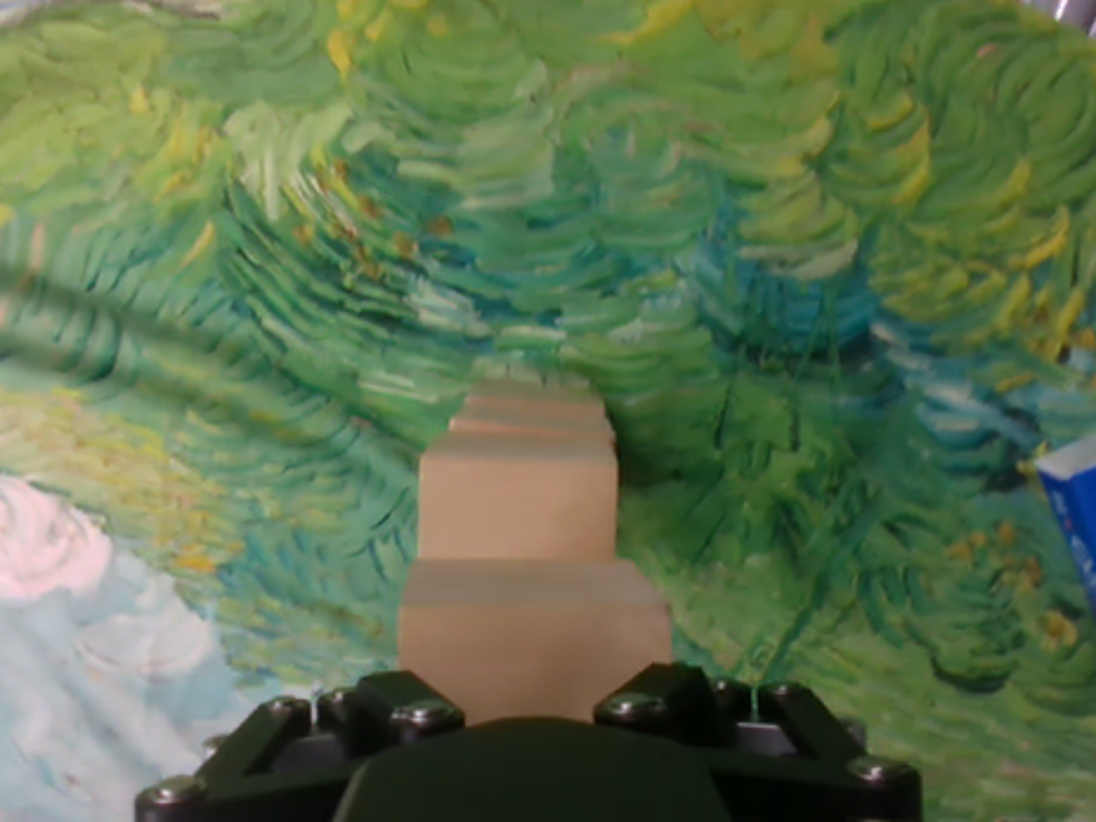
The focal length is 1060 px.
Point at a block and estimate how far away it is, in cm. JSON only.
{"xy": [518, 490], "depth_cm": 32.3}
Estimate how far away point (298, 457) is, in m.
0.557
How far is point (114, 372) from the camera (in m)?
0.554
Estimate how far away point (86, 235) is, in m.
0.551
